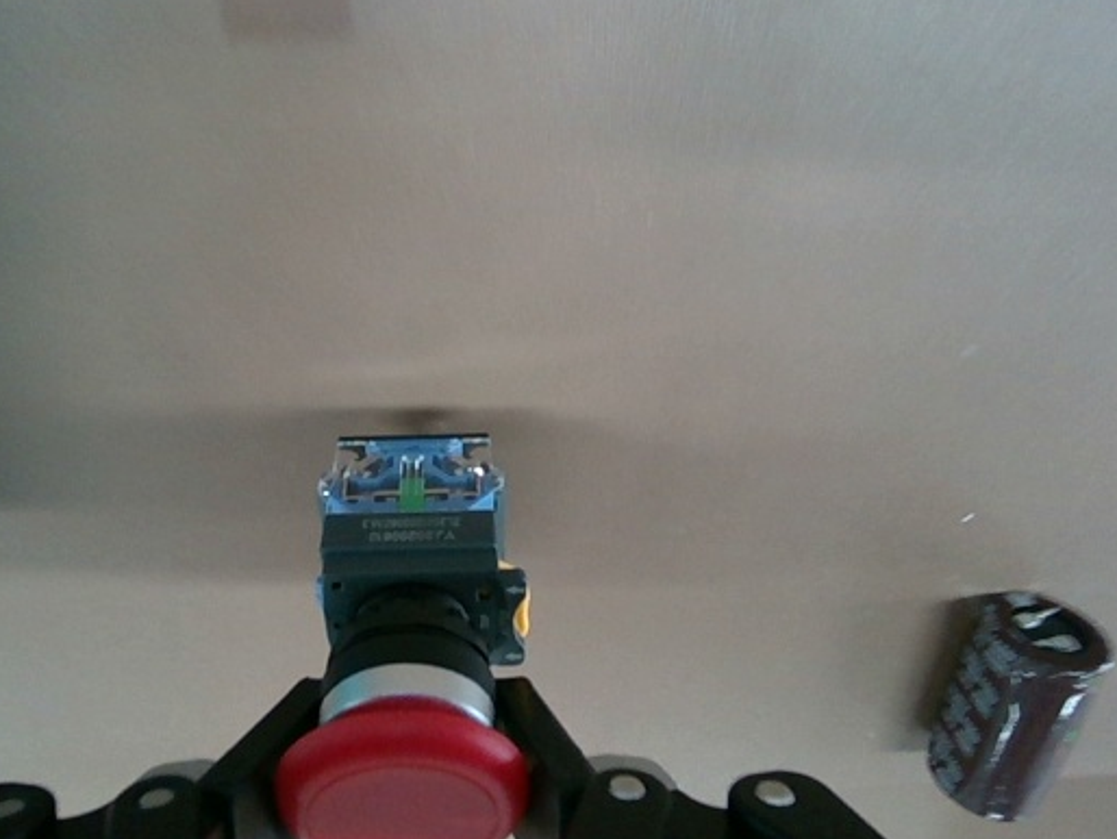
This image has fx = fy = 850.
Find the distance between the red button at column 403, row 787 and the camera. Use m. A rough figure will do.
0.12 m
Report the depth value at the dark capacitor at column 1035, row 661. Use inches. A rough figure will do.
8 in
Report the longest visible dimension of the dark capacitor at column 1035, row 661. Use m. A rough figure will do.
0.06 m
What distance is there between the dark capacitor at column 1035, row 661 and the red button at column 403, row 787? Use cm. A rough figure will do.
18 cm
